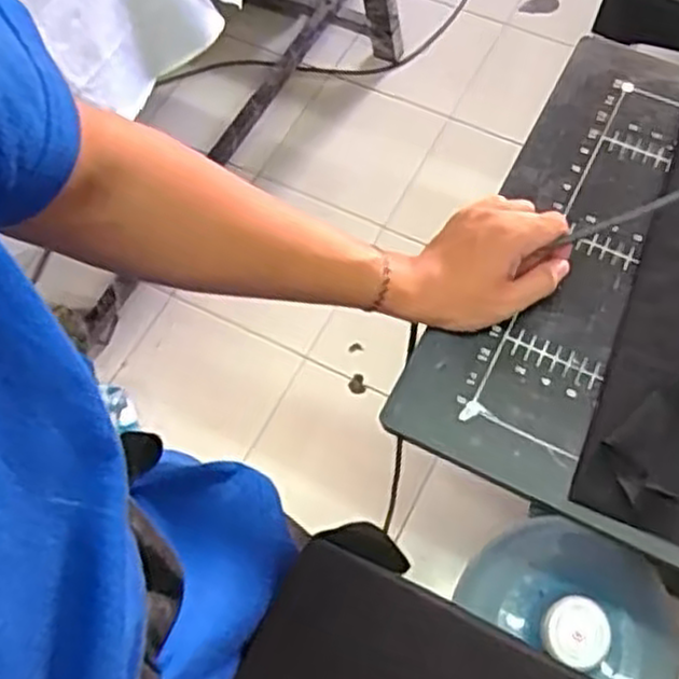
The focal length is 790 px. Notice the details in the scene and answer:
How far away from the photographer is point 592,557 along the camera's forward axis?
0.972m

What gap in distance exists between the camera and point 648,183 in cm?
60.1

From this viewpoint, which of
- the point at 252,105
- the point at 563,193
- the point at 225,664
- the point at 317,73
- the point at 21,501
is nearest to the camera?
the point at 21,501

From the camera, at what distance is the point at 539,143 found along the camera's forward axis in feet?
2.132

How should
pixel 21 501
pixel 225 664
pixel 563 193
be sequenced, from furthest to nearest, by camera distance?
pixel 563 193 > pixel 225 664 > pixel 21 501

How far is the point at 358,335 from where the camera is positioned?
1579 mm

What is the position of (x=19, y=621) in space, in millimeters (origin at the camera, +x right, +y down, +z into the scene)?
(-119, 105, 354)

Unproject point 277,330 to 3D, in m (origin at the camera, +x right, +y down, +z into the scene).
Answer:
(-0.114, -0.028, 1.652)

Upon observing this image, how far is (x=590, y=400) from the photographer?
555 mm

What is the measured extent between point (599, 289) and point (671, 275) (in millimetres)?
56

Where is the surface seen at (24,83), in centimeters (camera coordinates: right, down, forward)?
(-14.2, -12.0, 37.9)

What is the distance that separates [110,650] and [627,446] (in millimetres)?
326

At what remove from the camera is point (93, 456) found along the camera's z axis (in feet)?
1.240

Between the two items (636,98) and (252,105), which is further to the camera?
(252,105)

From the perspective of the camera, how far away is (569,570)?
971 mm

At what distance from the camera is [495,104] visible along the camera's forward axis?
6.018 ft

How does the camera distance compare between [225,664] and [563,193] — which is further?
[563,193]

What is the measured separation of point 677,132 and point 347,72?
1421 millimetres

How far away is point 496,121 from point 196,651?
1529 mm

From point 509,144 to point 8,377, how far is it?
1586mm

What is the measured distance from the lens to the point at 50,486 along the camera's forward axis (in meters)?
0.365

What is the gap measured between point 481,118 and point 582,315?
135.7cm
